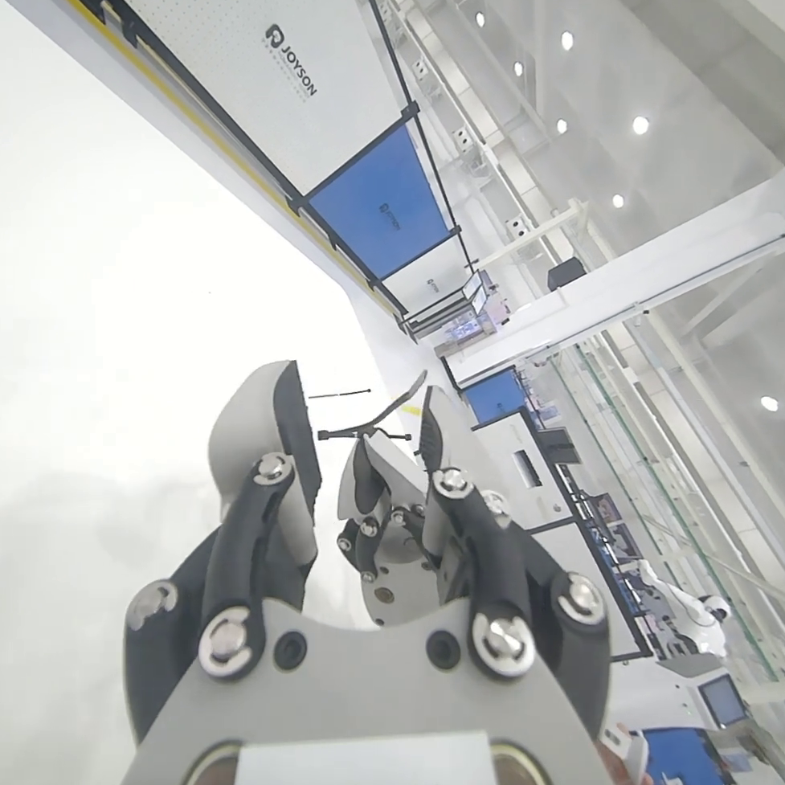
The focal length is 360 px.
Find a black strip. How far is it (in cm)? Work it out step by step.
Location: (410, 111)
Opposite edges: (292, 208), (417, 105)
Size in pixels = √((417 - 292)² + (208 - 105)²) = 162 px
True size ≈ 88.8 cm
Depth = focal length · true size / size in pixels = 360 · 88.8 / 162 = 197.3 cm
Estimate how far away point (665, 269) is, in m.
2.267
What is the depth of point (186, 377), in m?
0.281
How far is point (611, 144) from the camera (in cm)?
325.6
